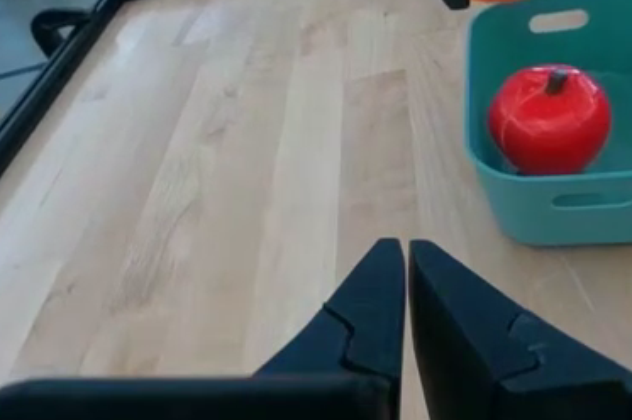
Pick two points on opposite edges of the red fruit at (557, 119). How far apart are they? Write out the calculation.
Real size ≈ 5.6 cm
Edges: (487, 119), (610, 119)
Size in pixels = 610 - 487 = 123 px
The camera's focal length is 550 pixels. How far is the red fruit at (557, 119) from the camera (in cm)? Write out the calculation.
Depth = focal length × real size / size in pixels = 550 × 5.6 / 123 = 25.0 cm
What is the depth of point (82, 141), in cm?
45.1
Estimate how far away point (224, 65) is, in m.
0.482
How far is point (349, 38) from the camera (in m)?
0.457
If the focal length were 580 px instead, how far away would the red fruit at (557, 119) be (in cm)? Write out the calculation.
Depth = focal length × real size / size in pixels = 580 × 5.6 / 123 = 26.4 cm
